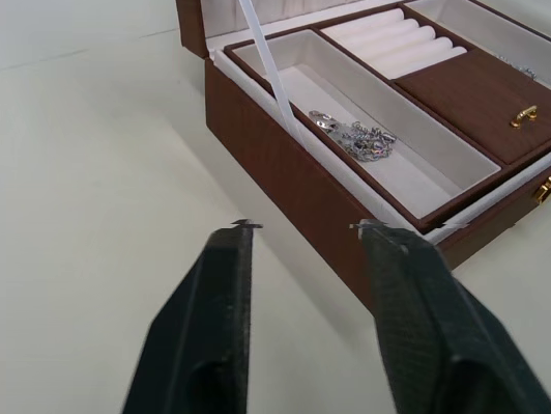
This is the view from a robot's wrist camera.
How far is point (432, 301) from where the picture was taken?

6.4 centimeters.

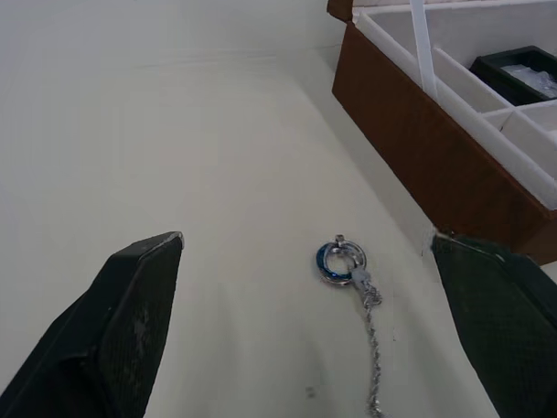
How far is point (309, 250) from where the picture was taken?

17.9 centimeters.

